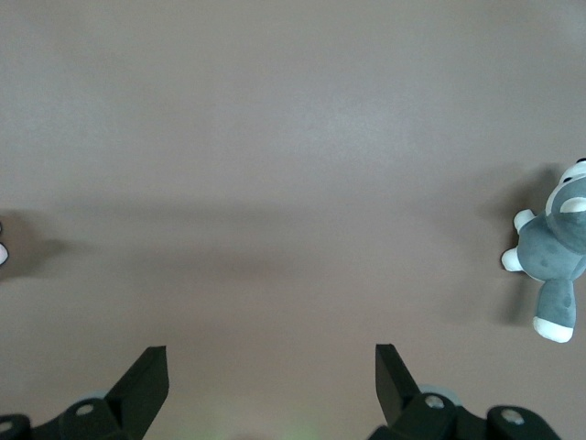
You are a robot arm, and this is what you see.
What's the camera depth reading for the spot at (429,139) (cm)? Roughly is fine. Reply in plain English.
Roughly 58 cm.
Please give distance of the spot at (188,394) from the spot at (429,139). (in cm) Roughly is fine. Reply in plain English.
I get 63 cm.
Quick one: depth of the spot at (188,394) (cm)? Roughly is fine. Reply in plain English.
I'd say 66 cm.
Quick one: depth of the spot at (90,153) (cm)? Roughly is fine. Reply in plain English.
Maybe 59 cm.
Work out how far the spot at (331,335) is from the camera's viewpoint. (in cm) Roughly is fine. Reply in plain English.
Around 64 cm.
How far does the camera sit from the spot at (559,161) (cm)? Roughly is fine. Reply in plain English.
Maybe 59 cm.
